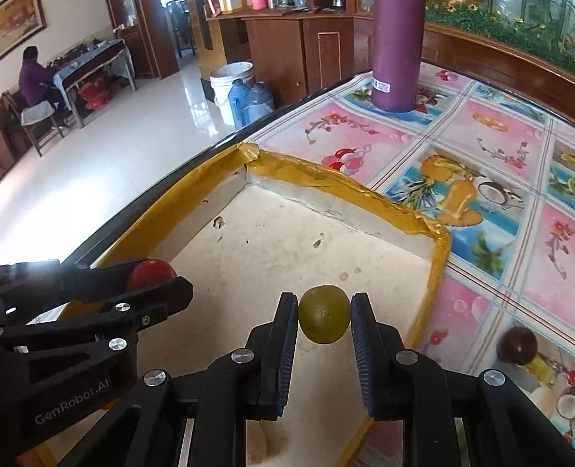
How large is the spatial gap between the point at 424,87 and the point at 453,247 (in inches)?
11.90

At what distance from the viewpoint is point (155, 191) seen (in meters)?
0.287

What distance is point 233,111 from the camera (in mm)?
1560

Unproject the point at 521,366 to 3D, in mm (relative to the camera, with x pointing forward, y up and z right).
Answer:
(130, -91, 151)

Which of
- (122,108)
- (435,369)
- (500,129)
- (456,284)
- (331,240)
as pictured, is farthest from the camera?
(122,108)

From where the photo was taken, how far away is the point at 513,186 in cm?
22.7

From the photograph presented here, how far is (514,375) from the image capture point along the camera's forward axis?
0.421 feet

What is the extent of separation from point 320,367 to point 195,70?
3.601 metres

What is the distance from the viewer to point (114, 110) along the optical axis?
2607 mm

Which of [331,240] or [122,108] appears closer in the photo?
[331,240]

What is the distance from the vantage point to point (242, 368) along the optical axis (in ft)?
0.242

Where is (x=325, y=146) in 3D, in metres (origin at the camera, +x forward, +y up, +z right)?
(0.300, 0.093, 0.039)

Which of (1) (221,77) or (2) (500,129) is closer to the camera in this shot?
(2) (500,129)

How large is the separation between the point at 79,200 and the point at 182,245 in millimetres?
1983

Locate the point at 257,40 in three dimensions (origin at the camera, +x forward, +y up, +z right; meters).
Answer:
(1.313, 1.027, -0.191)

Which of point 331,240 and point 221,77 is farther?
point 221,77

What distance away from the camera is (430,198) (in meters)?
0.233

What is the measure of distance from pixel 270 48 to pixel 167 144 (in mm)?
1000

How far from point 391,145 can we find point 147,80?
3.845 m

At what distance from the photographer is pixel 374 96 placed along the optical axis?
1.123ft

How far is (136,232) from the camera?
189mm

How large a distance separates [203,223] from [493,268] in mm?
235

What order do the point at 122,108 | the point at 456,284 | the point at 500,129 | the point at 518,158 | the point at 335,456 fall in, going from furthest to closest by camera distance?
1. the point at 122,108
2. the point at 500,129
3. the point at 518,158
4. the point at 456,284
5. the point at 335,456
